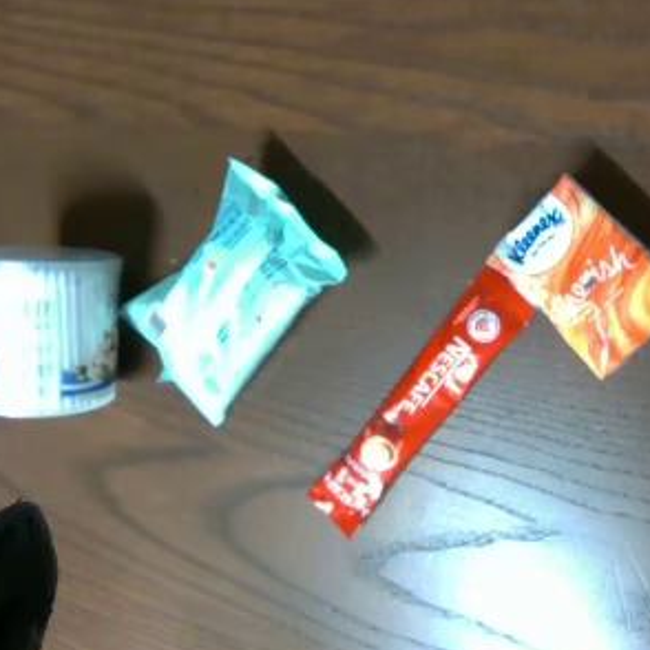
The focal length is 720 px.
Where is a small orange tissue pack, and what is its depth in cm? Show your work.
Pixel: (580, 268)
Opposite edges: (529, 217), (649, 337)
Apparent span = √((649 - 529)² + (337 - 217)²) = 170 px
True span ≈ 6.9 cm
Distance from the camera = focal length · true span / apparent span = 720 · 6.9 / 170 = 29.2 cm
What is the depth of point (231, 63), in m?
0.39
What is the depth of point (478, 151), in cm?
34.1
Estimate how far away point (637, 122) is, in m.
0.31
